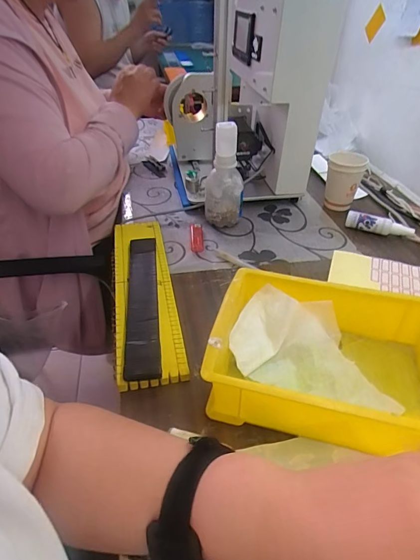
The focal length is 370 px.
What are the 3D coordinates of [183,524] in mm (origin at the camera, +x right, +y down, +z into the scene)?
(-16, 144, 217)

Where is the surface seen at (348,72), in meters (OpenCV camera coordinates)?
(0.373, -0.557, 0.987)

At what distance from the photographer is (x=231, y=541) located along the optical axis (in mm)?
196

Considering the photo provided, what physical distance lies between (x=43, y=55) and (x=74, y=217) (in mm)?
257

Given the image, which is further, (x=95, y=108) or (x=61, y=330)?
(x=61, y=330)

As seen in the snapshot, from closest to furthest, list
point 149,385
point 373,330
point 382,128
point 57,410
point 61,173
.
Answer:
point 57,410 < point 149,385 < point 373,330 < point 61,173 < point 382,128

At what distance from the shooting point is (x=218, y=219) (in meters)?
0.668

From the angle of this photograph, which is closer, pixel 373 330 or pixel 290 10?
pixel 373 330

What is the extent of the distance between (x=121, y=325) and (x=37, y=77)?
383mm

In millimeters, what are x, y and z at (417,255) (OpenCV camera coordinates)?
(348, -41, 617)

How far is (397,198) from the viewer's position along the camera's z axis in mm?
761

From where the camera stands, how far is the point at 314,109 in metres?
0.631

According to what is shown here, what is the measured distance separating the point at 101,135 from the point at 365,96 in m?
0.678

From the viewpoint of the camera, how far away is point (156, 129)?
111.4 cm

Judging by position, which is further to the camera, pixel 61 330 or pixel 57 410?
pixel 61 330

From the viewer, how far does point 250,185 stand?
31.24 inches

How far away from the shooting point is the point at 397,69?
0.798 m

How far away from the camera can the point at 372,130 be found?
899 mm

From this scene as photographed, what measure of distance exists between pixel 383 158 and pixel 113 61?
3.510 ft

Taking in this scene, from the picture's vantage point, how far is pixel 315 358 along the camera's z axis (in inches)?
16.14

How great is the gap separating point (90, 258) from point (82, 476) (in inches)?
19.73

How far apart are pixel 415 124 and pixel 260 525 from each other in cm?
83.1

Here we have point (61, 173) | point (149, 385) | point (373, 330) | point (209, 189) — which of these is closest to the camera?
point (149, 385)
